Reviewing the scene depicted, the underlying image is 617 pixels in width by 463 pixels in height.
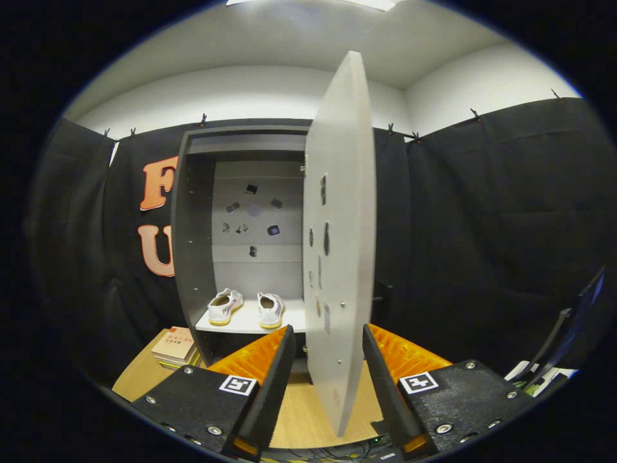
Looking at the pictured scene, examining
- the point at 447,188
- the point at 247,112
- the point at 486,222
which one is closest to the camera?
the point at 486,222

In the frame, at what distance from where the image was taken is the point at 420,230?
112.3cm

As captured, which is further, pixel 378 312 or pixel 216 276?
pixel 378 312

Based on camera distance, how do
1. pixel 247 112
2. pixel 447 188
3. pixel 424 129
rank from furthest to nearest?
1. pixel 424 129
2. pixel 247 112
3. pixel 447 188

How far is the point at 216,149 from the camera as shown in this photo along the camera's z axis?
49.5 cm

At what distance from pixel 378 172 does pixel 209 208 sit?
0.911m

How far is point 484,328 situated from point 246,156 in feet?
4.366

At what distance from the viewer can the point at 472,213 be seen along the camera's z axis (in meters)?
0.808

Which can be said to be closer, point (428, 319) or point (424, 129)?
point (428, 319)

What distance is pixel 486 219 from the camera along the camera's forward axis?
733mm

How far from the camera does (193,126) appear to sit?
97.5 cm

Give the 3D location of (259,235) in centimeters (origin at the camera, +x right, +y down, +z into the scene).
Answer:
(-18.7, 1.4, 78.7)

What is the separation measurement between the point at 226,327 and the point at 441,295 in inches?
41.44

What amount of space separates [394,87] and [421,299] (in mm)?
2269

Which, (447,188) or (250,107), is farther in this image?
(250,107)

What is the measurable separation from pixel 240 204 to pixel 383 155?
889 mm

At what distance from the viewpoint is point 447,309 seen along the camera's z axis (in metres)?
0.875

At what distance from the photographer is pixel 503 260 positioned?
62.5 cm

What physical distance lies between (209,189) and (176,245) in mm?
331

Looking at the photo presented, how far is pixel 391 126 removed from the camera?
114.3 centimetres

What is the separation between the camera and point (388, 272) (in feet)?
3.635

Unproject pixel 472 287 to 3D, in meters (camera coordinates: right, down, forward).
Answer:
(0.793, 0.309, 0.766)

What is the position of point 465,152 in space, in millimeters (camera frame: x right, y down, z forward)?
(824, -505, 819)
